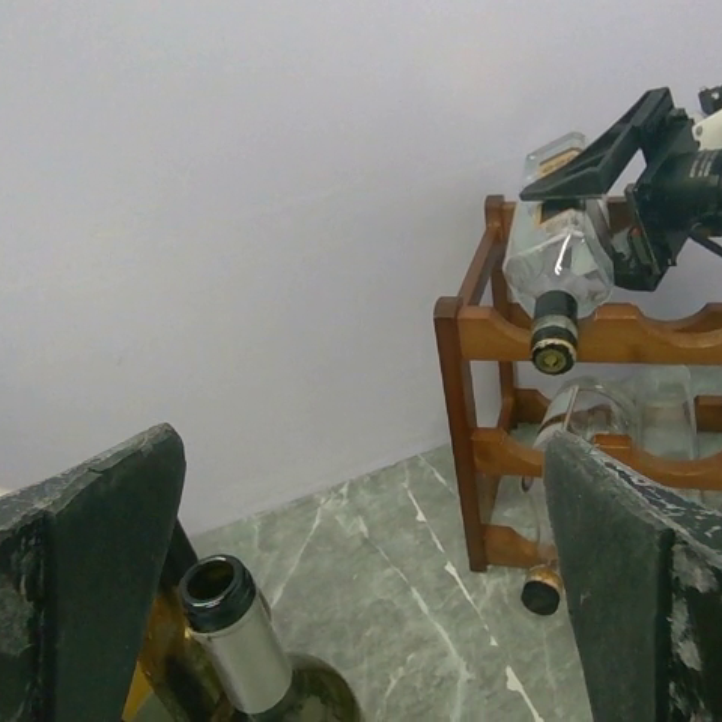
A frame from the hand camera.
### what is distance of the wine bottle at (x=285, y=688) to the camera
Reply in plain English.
Depth: 28 cm.

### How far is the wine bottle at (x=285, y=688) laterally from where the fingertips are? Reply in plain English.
4 cm to the left to line up with the wine bottle at (x=285, y=688).

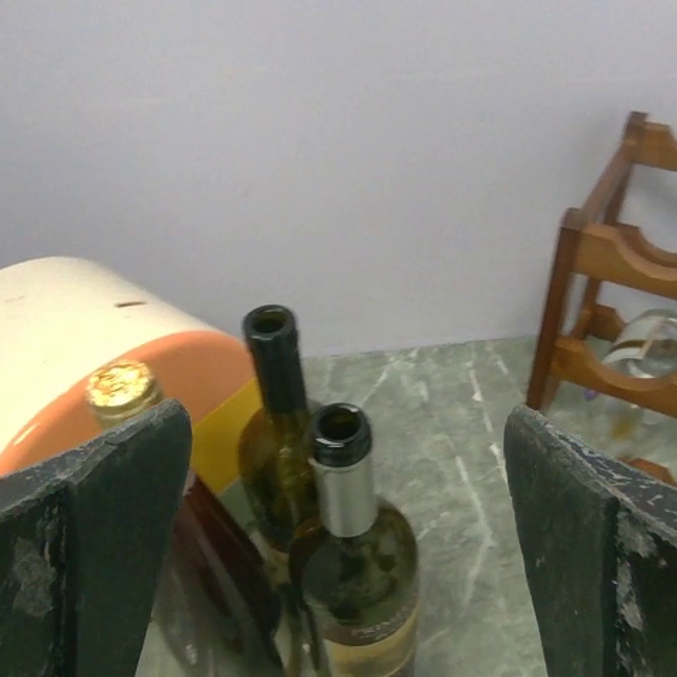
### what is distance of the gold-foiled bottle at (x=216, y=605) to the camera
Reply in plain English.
Depth: 34 cm.

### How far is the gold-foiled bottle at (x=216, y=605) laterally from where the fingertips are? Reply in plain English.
8 cm to the left to line up with the gold-foiled bottle at (x=216, y=605).

